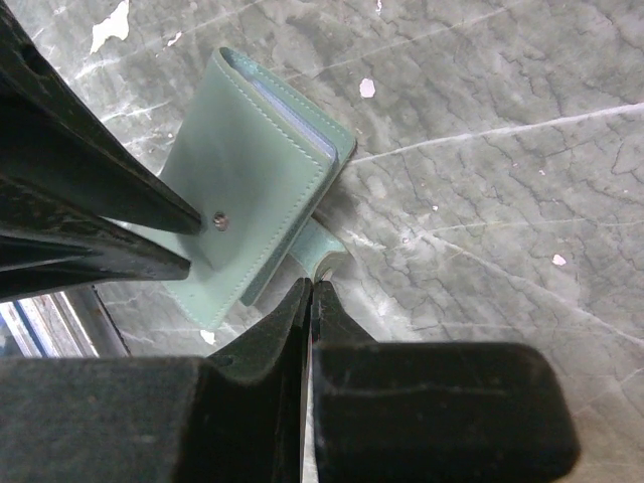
> What's the distance between the spot at pixel (390, 215) and the spot at pixel (341, 211)? (Unit: millimeters)
22 mm or so.
> Would you say the spot at pixel (68, 331) is behind the spot at pixel (223, 59), depth-wise, from the camera's view?
yes
> How far into the scene is the spot at pixel (544, 228), counting from the camera? (Unit: millimeters)
Depth: 142 mm.
> Now find how far the spot at pixel (223, 59) is from the spot at pixel (392, 309). (Unit: millimeters)
Approximately 126 mm.
> how far away is the spot at pixel (191, 175) from the camera in this shot
(Unit: millimeters)
I'd say 172 mm.
> Compute the depth of the spot at pixel (390, 215) in camera coordinates. (Unit: millimeters)
Roughly 166 mm from the viewpoint.
> the depth at the spot at pixel (392, 309)? (Unit: millimeters)
Roughly 175 mm from the viewpoint.
